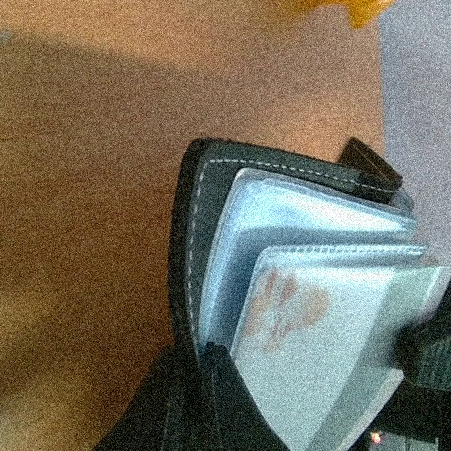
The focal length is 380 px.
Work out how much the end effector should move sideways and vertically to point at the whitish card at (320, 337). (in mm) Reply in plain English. Move the gripper 32 millimeters to the right and 6 millimeters up.
